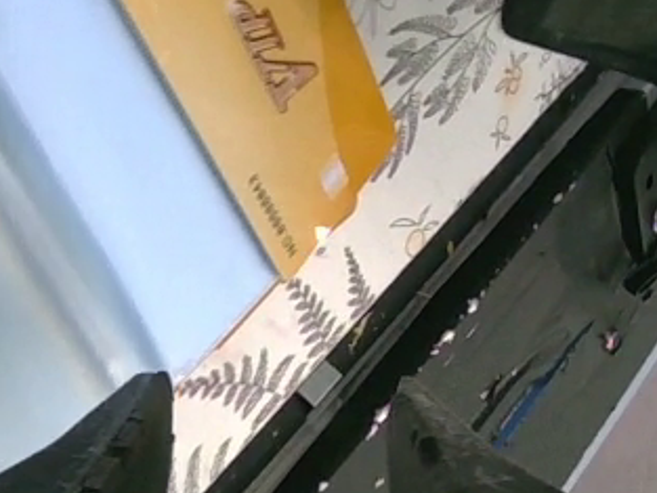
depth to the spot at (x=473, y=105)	10.9 inches
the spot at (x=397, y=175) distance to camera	10.1 inches
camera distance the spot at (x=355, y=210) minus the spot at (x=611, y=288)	-4.6 inches
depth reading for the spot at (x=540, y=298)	13.0 inches
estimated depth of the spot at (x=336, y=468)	10.4 inches
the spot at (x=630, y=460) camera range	16.6 inches
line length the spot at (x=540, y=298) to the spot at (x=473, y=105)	3.5 inches
